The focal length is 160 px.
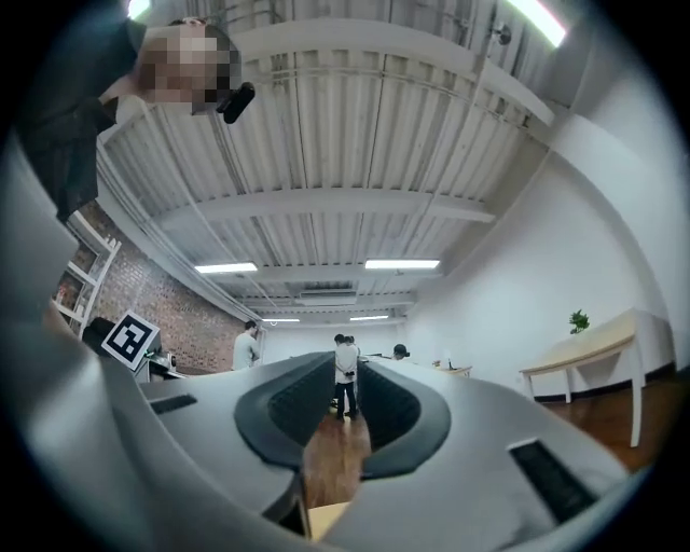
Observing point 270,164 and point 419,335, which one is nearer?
point 270,164

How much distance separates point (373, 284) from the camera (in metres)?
4.13

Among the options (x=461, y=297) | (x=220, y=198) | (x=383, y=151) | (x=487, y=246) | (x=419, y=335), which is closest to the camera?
(x=383, y=151)

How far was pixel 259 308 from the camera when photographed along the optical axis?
476.0 centimetres

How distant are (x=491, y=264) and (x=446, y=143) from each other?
189.2 centimetres

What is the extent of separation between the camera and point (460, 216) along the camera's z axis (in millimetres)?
1863

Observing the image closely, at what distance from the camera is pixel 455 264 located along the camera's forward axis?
2.84 m

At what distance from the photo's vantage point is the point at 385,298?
184.16 inches

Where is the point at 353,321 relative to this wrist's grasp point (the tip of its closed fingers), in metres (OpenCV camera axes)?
(0.195, 1.438, 4.736)

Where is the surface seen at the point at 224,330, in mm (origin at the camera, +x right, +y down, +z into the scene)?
(-3350, 1581, 3729)

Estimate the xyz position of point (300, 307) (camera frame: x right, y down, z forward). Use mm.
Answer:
(-1386, 1038, 4686)

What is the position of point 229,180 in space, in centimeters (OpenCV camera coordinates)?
(-143.5, -112.6, 157.5)

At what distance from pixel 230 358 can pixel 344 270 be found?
4.16 meters

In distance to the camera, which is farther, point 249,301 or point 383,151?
point 249,301

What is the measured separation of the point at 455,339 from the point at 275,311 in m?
4.80

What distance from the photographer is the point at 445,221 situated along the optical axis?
2356 millimetres

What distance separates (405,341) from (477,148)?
505.9 centimetres

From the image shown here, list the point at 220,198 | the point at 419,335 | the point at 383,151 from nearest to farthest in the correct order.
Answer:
1. the point at 383,151
2. the point at 220,198
3. the point at 419,335

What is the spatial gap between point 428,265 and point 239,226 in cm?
298.1

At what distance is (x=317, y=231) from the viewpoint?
247.5cm

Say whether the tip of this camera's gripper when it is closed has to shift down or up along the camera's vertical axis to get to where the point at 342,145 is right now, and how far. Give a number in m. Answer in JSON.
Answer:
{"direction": "up", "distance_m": 1.373}

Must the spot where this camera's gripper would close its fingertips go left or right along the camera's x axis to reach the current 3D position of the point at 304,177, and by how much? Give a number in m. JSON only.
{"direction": "left", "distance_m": 0.484}

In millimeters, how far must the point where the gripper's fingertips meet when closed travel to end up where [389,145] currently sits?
1973

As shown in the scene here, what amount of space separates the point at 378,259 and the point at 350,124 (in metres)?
1.62

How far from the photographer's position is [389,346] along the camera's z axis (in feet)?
15.32

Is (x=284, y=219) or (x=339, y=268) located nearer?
(x=284, y=219)

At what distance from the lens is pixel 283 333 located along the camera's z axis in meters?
4.71
